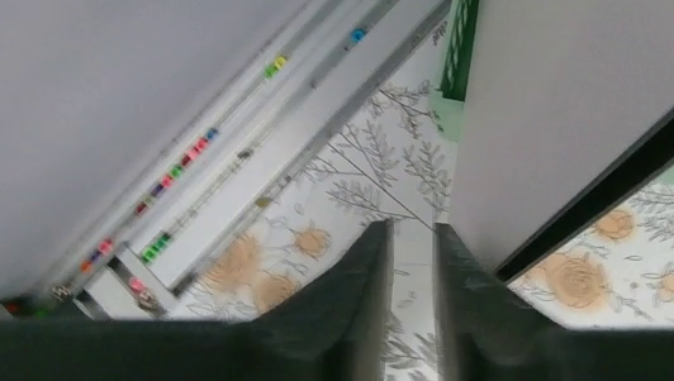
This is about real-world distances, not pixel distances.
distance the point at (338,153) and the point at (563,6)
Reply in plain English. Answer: The vector from the point at (338,153) to the point at (563,6) has a length of 216 millimetres.
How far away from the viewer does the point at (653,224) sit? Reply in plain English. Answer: The range from the camera to the point at (653,224) is 282 millimetres.
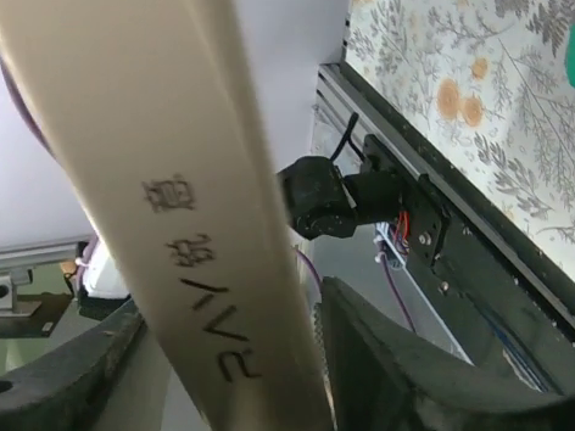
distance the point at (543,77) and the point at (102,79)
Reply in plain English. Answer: The vector from the point at (543,77) to the point at (102,79) has a length of 419 millimetres.
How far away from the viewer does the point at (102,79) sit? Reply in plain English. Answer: The range from the camera to the point at (102,79) is 63 millimetres.
